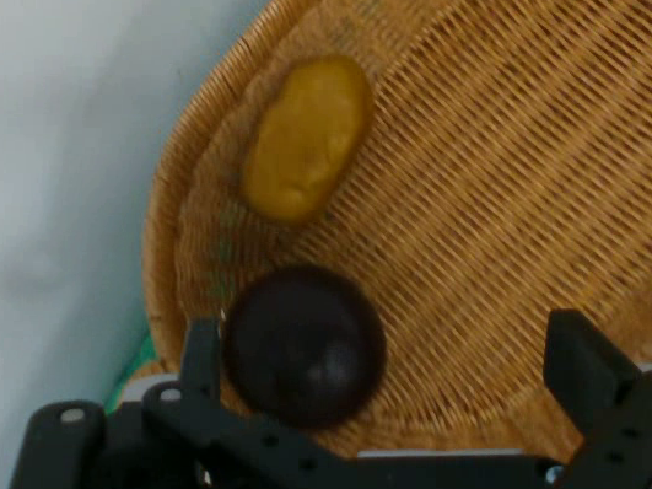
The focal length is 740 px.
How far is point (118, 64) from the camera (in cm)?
47.5
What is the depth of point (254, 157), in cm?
37.5
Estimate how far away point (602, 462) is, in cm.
10.7
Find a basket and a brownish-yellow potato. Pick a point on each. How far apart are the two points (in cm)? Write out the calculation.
Basket: at (492, 203), depth ≈ 38.9 cm
Brownish-yellow potato: at (312, 129), depth ≈ 36.9 cm
Gap in the image plane ≈ 10.2 cm
Depth gap = 38.9 - 36.9 = 2.0 cm
Distance = √(gap in the image plane² + depth gap²) = √(10.2² + 2.0²) = 10.4 cm
